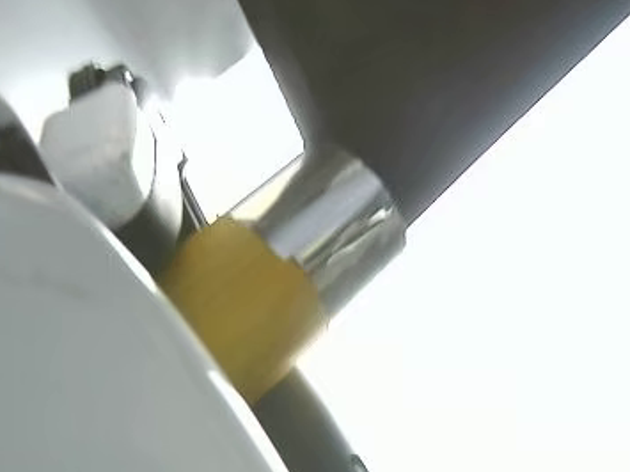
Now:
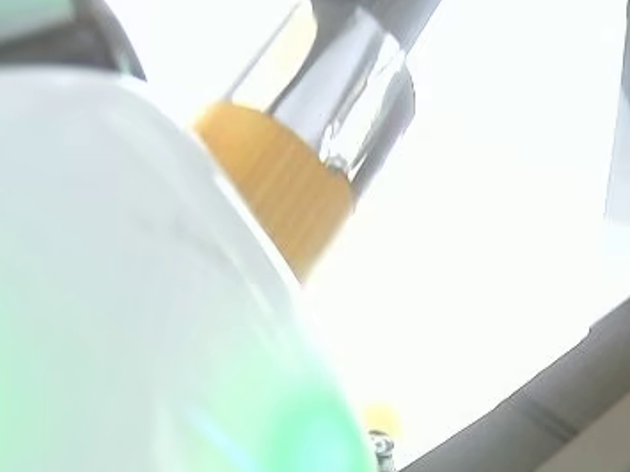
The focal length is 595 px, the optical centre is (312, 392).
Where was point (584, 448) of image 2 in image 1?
out of view
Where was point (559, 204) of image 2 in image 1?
out of view
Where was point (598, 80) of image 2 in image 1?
out of view
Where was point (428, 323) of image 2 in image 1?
[627, 462]
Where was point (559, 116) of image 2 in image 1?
out of view
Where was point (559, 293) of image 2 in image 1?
out of view
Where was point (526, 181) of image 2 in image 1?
out of view
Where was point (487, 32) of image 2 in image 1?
out of view
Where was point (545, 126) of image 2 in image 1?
out of view
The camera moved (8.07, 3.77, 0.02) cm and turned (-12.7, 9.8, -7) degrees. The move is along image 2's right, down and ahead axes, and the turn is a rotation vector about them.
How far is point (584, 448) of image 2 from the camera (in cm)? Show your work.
Same point in image 1: out of view, so can't triangulate
Depth by eye: about 221.2 cm
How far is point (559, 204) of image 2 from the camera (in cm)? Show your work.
Same point in image 1: out of view, so can't triangulate
Depth by eye: about 58.3 cm
